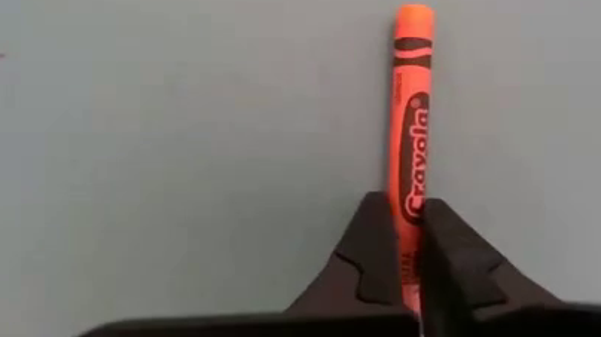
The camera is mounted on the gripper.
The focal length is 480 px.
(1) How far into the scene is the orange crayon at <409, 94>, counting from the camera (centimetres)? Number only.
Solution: 9.2
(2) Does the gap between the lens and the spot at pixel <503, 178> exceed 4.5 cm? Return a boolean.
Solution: true
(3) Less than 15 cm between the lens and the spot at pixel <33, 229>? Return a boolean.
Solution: true
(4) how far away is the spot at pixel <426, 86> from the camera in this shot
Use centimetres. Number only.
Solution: 9.2
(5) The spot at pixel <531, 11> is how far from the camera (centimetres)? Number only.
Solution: 9.3
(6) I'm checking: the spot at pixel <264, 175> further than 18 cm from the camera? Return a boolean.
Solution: false
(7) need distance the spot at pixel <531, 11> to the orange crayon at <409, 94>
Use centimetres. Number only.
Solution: 3.2
